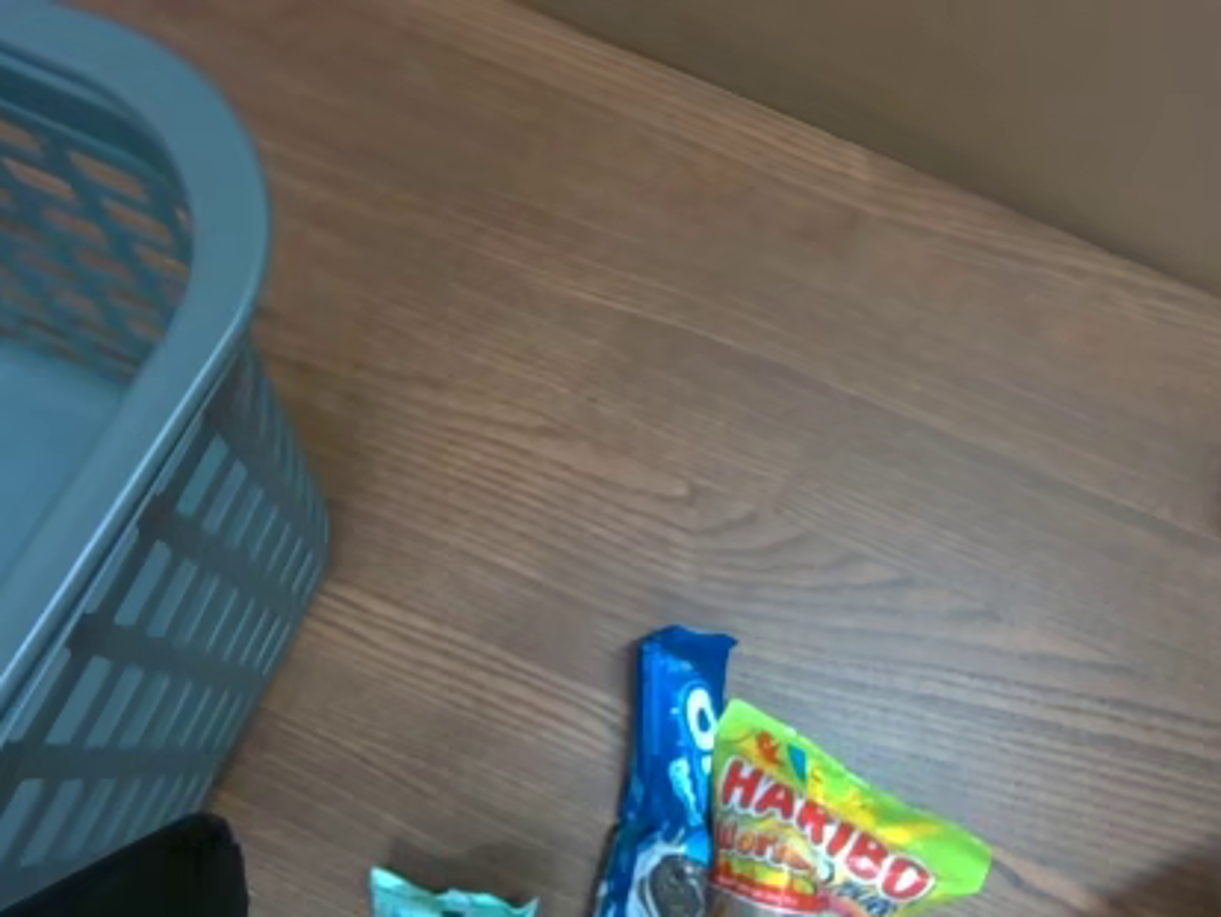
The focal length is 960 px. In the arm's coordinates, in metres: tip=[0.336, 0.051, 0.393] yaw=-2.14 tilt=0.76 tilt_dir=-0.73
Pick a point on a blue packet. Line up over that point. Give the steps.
Blue packet: at (650, 903)
Going straight down, the gripper lands at: (606, 833)
Offset right in the image ≈ 0.021 m
Offset up in the image ≈ -0.031 m
Image right, in the arm's axes = (cos(yaw), sin(yaw)) = (cos(-2.14), sin(-2.14)) = (-0.539, -0.842)
Image up, in the arm's axes = (-sin(yaw), cos(yaw)) = (0.842, -0.539)
Move = offset right × image right + offset up × image up = 0.021 × (-0.539, -0.842) + (-0.031) × (0.842, -0.539) = (-0.037, -0.001) m
New position = tip + move = (0.336, 0.051) + (-0.037, -0.001) = (0.299, 0.050) m
Distance to move = √((-0.037)² + (-0.001)²) = 0.037 m
Already lined up (within 0.02 m)? 0.037 ≥ 0.02, so no
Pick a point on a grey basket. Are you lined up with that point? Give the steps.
Grey basket: at (60, 529)
Going straight down, the gripper lands at: (606, 833)
Offset right in the image ≈ -0.139 m
Offset up in the image ≈ 0.069 m
Image right, in the arm's axes = (cos(yaw), sin(yaw)) = (cos(-2.14), sin(-2.14)) = (-0.539, -0.842)
Image up, in the arm's axes = (-sin(yaw), cos(yaw)) = (0.842, -0.539)
Move = offset right × image right + offset up × image up = -0.139 × (-0.539, -0.842) + 0.069 × (0.842, -0.539) = (0.133, 0.080) m
New position = tip + move = (0.336, 0.051) + (0.133, 0.080) = (0.469, 0.131) m
Distance to move = √(0.133² + 0.080²) = 0.155 m
Lined up (within 0.02 m)? 0.155 ≥ 0.02, so no
